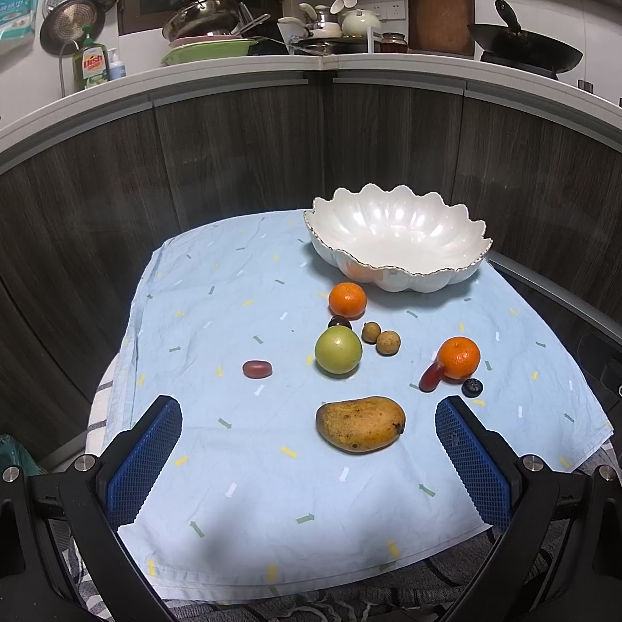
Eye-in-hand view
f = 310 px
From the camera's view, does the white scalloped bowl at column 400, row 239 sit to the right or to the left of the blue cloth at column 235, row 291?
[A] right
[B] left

[A]

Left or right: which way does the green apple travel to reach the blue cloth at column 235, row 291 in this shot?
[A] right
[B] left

[B]

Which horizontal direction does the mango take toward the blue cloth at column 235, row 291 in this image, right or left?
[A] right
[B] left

[B]

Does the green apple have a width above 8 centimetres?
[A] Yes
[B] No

[B]

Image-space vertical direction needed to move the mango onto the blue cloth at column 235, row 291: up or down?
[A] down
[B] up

[B]

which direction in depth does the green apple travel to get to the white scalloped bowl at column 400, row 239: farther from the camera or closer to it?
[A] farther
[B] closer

[A]

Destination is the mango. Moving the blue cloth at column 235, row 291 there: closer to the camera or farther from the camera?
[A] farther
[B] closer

[B]

